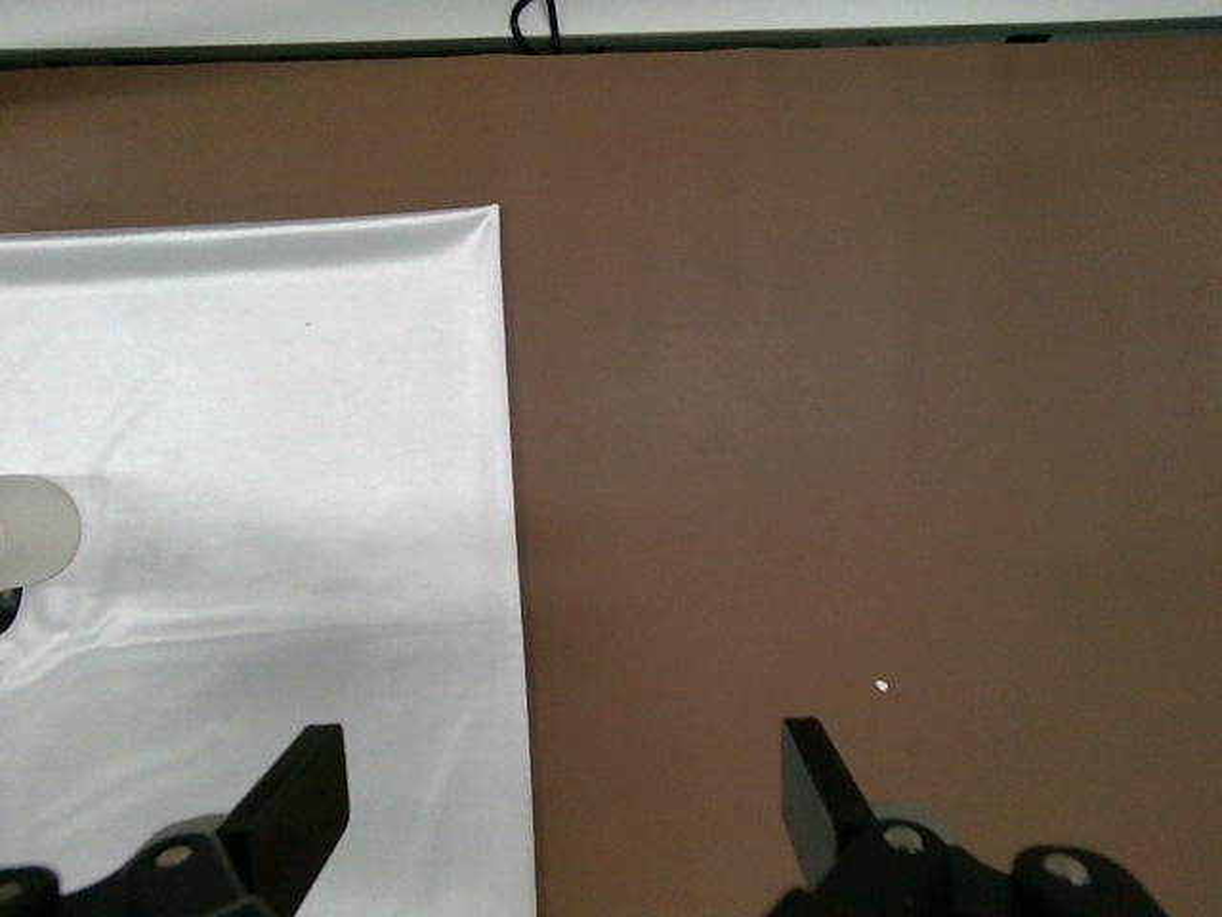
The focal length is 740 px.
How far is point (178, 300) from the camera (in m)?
0.595
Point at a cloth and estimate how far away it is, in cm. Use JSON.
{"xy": [249, 440], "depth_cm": 59.9}
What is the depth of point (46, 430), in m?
0.595
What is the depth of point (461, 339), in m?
0.601
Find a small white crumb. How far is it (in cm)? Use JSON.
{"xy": [881, 686], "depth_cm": 61.7}
